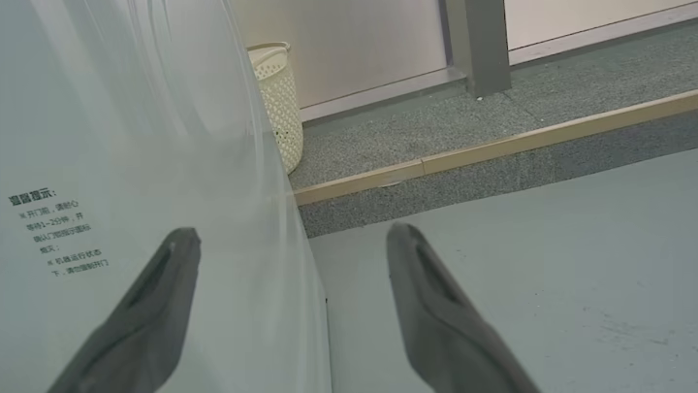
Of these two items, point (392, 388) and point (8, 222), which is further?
point (392, 388)

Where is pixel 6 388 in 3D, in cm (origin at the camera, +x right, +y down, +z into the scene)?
(-21.7, 12.3, 28.3)

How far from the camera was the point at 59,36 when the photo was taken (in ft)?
0.578

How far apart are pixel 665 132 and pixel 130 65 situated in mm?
983

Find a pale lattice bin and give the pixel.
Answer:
(278, 100)

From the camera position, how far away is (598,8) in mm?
1148

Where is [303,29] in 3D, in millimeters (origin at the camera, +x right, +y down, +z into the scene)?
(-109, -398, 1119)

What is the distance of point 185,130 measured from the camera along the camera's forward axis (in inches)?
11.73

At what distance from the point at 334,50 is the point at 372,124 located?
209 millimetres

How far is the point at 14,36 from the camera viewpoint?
0.548 feet

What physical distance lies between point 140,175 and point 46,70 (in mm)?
65

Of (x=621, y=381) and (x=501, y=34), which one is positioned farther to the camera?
(x=501, y=34)

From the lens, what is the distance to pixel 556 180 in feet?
3.169

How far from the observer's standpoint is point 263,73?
33.42 inches

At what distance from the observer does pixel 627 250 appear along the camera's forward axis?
30.47 inches

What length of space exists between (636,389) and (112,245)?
603 millimetres

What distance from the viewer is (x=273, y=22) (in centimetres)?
110.3
